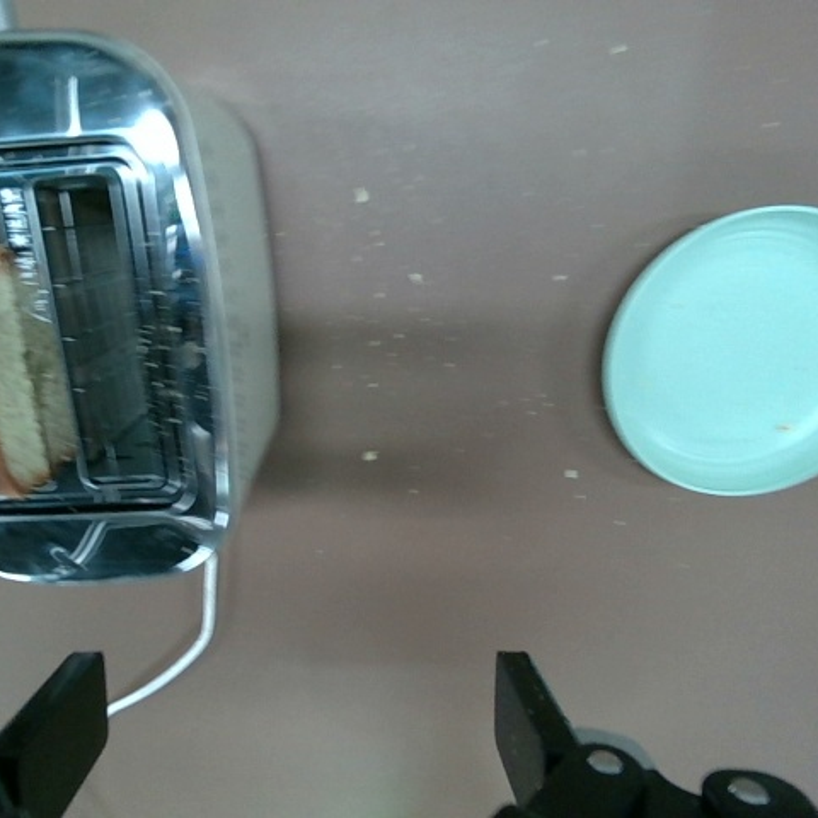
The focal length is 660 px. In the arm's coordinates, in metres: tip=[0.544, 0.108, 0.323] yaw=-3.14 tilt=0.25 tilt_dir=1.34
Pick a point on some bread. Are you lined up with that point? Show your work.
Bread: pixel (0, 391)
Where the gripper would land: (356, 353)
Error right in the picture ≈ -0.134 m
Error up in the picture ≈ 0.038 m, ignoring height (the point only appears below the landing spot because of the viewpoint)
Picture right, in the arm's axes = (cos(yaw), sin(yaw)) = (cos(-3.14), sin(-3.14)) = (-1.000, -0.002)
Picture up, in the arm's axes = (-sin(yaw), cos(yaw)) = (0.002, -1.000)
Move = error right × picture right + error up × picture up = -0.134 × (-1.000, -0.002) + 0.038 × (0.002, -1.000) = (0.134, -0.038) m
Target = tip + move = (0.544, 0.108) + (0.134, -0.038) = (0.678, 0.070) m
Length of the move = √(0.134² + (-0.038)²) = 0.139 m
Lined up (within 0.02 m)? 0.139 ≥ 0.02, so no
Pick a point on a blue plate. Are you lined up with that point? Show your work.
Blue plate: pixel (745, 348)
Where the gripper would land: (356, 353)
Error right in the picture ≈ 0.270 m
Error up in the picture ≈ 0.003 m
Picture right, in the arm's axes = (cos(yaw), sin(yaw)) = (cos(-3.14), sin(-3.14)) = (-1.000, -0.002)
Picture up, in the arm's axes = (-sin(yaw), cos(yaw)) = (0.002, -1.000)
Move = error right × picture right + error up × picture up = 0.270 × (-1.000, -0.002) + 0.003 × (0.002, -1.000) = (-0.270, -0.004) m
Target = tip + move = (0.544, 0.108) + (-0.270, -0.004) = (0.274, 0.104) m
Length of the move = √((-0.270)² + (-0.004)²) = 0.270 m
Lined up (within 0.02 m)? 0.270 ≥ 0.02, so no
